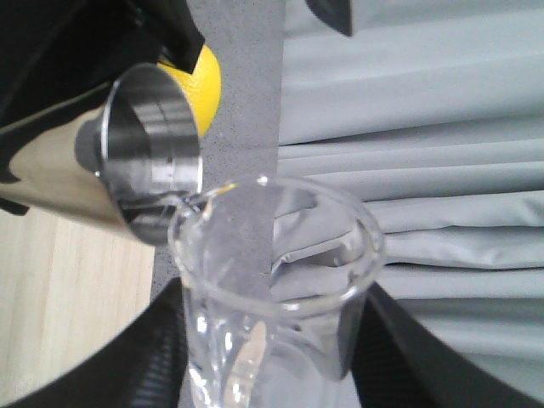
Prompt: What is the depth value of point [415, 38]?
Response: 25.8 inches.

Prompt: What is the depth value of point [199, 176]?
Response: 5.1 inches.

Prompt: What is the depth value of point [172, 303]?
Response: 3.8 inches.

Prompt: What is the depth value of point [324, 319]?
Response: 3.7 inches.

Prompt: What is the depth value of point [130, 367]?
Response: 2.8 inches.

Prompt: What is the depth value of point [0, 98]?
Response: 4.0 inches.

